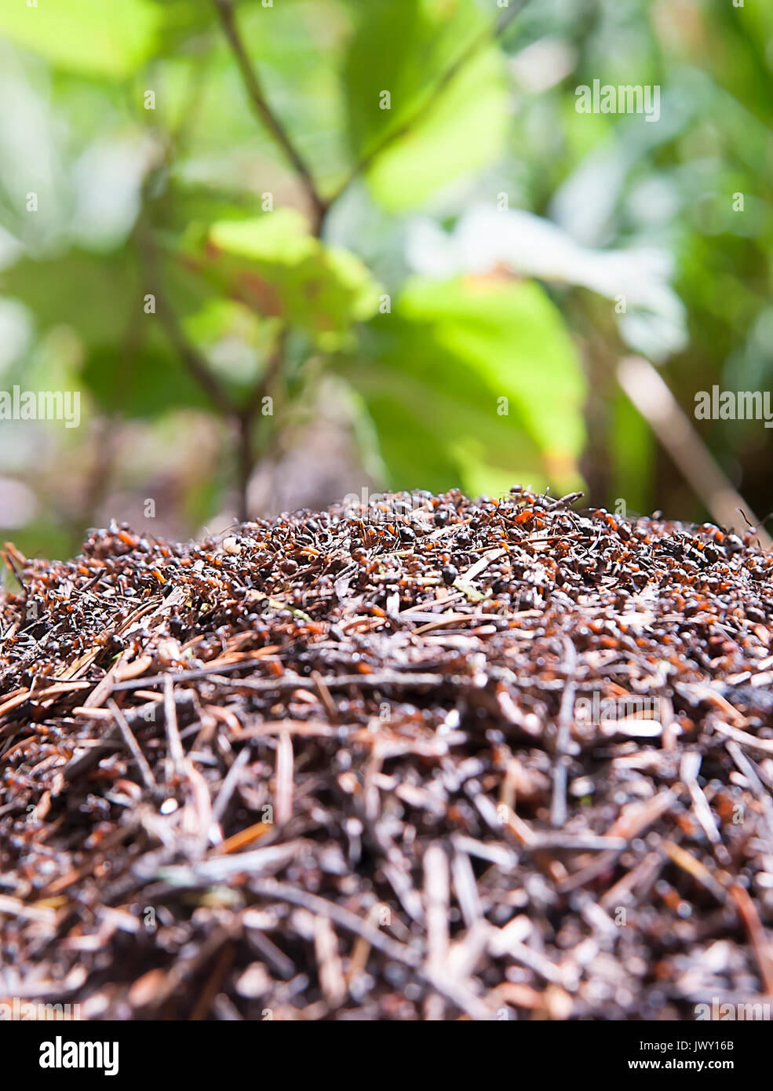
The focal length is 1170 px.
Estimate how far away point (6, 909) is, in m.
0.20
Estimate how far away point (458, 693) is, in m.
0.21
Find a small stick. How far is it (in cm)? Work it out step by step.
Position in the image: (173, 726)
Edge pixels: (167, 674), (178, 772)
Size in the image = sqrt((178 - 167)^2 + (772 - 674)^2) = 99 px
Real size: about 1.8 cm
Depth = focal length * real size / size in the image = 1170 * 1.8 / 99 = 21.3 cm
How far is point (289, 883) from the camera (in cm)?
19.2
